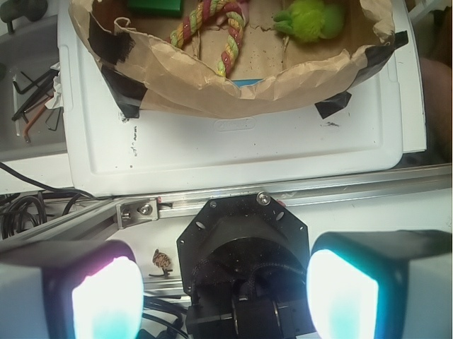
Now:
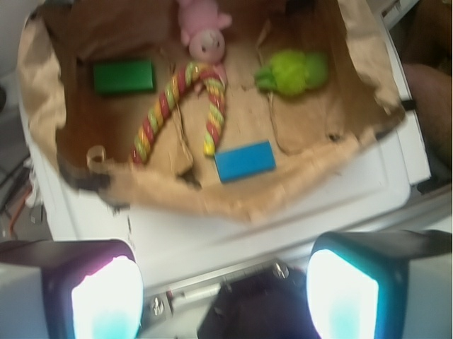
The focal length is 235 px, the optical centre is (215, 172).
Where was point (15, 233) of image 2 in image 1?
[29, 136]
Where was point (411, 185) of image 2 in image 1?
[404, 153]
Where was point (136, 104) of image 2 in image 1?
[161, 26]
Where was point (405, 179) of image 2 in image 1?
[400, 144]
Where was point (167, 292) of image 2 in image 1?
[157, 198]
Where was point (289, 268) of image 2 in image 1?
[271, 198]
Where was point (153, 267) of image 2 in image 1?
[149, 175]
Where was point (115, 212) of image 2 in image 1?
[124, 119]
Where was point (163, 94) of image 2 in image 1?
[187, 17]
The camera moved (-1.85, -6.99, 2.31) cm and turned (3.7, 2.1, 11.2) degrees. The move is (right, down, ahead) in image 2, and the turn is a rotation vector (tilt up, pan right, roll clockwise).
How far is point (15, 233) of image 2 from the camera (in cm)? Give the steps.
Match in image 1: (29, 136)
Lens distortion: too large to triangulate
Depth by eye ≈ 35.2 cm
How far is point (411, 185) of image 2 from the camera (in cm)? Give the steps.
Match in image 1: (404, 153)
Lens distortion: too large to triangulate
Depth by eye ≈ 26.8 cm
